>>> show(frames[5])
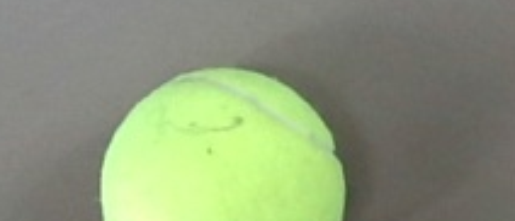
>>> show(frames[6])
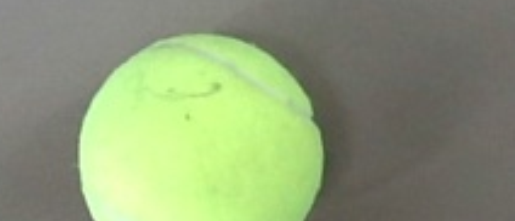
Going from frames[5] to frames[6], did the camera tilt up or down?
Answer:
Down
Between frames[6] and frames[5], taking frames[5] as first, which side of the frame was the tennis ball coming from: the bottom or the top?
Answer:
The bottom
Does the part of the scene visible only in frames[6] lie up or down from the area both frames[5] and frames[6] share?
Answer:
Down
